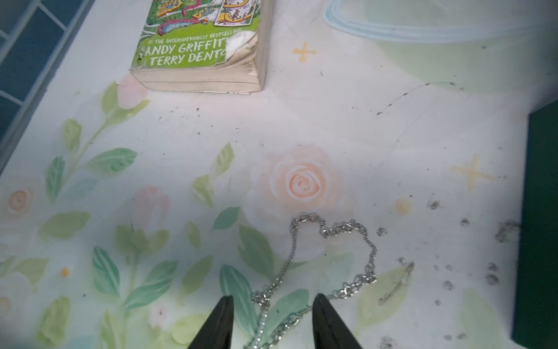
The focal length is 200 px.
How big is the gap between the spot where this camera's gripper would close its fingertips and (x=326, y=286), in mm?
76

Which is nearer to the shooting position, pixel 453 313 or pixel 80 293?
pixel 453 313

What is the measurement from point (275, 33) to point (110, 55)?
195mm

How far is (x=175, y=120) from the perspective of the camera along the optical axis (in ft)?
0.656

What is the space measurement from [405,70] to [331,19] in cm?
9.3

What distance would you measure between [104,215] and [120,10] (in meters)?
0.244

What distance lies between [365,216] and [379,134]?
72mm

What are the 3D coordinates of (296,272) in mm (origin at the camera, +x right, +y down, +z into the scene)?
(20, 65, 159)

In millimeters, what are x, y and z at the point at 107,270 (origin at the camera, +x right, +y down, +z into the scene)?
(-148, 69, 175)

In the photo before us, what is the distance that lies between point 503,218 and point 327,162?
0.142m

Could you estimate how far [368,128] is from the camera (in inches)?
7.06

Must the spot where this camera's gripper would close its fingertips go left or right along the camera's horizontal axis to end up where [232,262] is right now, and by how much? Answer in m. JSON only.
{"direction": "left", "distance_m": 0.034}

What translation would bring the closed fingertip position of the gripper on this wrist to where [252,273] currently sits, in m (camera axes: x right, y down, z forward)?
(-0.017, 0.016, 0.067)

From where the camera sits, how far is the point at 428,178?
16.5 cm

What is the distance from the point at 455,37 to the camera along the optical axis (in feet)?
0.623

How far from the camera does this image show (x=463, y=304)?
14.4 cm

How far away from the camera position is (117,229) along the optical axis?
182 mm

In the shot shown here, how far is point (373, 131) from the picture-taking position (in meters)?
0.178

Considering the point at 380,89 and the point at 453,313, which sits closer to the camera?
the point at 453,313

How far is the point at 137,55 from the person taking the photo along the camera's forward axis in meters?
0.189

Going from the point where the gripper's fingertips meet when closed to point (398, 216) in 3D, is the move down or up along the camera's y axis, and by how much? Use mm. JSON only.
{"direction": "up", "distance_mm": 28}

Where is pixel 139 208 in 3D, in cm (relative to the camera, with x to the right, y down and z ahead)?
(-12.6, 1.8, 18.5)

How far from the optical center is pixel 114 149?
20.1 cm

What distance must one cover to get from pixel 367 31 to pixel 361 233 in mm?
191

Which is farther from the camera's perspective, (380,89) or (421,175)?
(380,89)
